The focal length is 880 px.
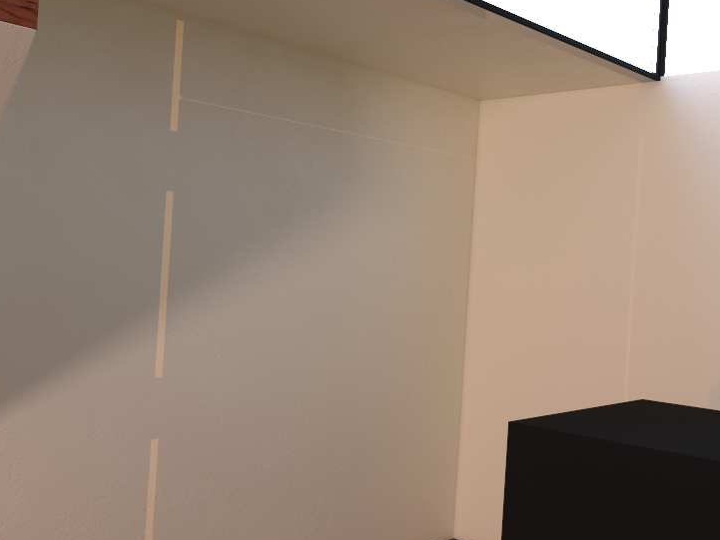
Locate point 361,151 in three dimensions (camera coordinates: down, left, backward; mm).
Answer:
(-445, -7, -3316)

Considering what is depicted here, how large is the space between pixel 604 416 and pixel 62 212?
5.38 feet

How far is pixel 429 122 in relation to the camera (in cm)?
361

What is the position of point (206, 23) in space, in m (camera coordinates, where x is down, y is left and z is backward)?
(-0.78, 0.49, -2.78)

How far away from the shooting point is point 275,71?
2.99m

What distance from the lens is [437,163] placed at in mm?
3651

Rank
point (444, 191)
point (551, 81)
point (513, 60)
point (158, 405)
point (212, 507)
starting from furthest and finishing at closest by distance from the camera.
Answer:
point (444, 191)
point (551, 81)
point (513, 60)
point (212, 507)
point (158, 405)

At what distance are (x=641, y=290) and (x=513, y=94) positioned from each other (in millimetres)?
980

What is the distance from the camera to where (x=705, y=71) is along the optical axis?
3216 millimetres

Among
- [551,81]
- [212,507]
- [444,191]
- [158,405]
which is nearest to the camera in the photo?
[158,405]

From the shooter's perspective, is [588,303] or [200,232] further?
[588,303]

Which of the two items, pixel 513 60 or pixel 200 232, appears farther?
pixel 513 60

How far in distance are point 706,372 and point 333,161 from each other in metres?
1.52

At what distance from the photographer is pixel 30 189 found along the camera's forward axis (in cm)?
236

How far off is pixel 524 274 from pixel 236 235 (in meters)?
1.34

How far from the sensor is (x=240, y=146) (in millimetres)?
2886

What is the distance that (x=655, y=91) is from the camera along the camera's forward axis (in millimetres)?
3320

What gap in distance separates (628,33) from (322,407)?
5.76 feet

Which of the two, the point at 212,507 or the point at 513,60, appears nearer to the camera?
the point at 212,507

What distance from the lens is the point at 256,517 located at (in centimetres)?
304

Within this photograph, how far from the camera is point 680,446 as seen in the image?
2.16 meters

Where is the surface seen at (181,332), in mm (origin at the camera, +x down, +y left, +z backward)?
(196, 557, -2748)

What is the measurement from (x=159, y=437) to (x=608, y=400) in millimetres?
1708
